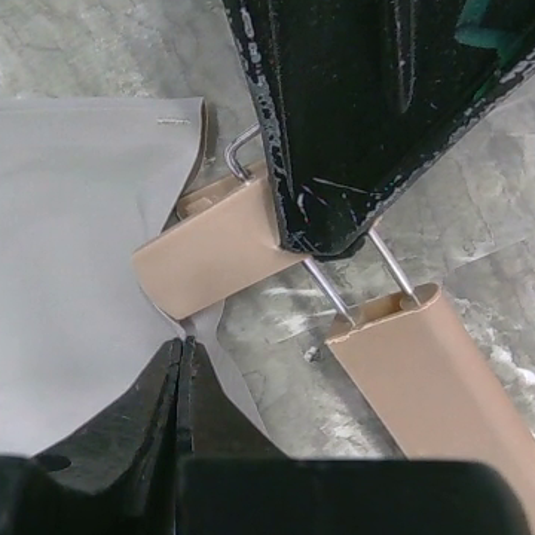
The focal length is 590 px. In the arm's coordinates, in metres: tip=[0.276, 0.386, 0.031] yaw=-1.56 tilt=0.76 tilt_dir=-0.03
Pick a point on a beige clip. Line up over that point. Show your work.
Beige clip: at (219, 250)
Spot straight below the gripper: (182, 343)
Error right in the image ≈ 0.008 m
Error up in the image ≈ 0.028 m
Image right, in the arm's axes = (cos(yaw), sin(yaw)) = (cos(-1.56), sin(-1.56)) = (0.011, -1.000)
Image up, in the arm's axes = (-sin(yaw), cos(yaw)) = (1.000, 0.011)
Move = error right × image right + error up × image up = 0.008 × (0.011, -1.000) + 0.028 × (1.000, 0.011) = (0.028, -0.008) m
Target = tip + move = (0.276, 0.386) + (0.028, -0.008) = (0.304, 0.378) m
Length of the move = √(0.028² + (-0.008)²) = 0.029 m
Lined up already (within 0.02 m)? 0.029 ≥ 0.02, so no
